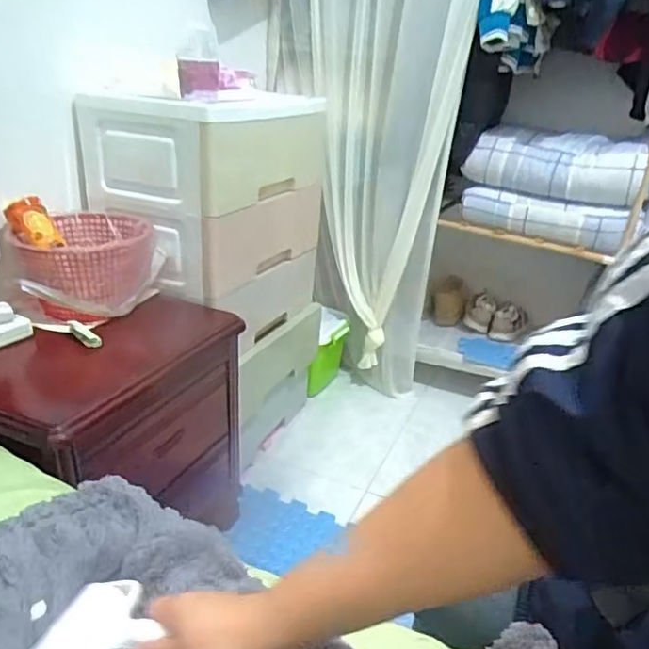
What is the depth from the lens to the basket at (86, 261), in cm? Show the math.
Opposite edges: (13, 259), (164, 259)
True span parallel to the image plane ≈ 25.2 cm
Apparent span = 164 − 13 = 151 px
Focal length ≈ 590 px
Depth = focal length × true span / apparent span = 590 × 25.2 / 151 = 98.5 cm
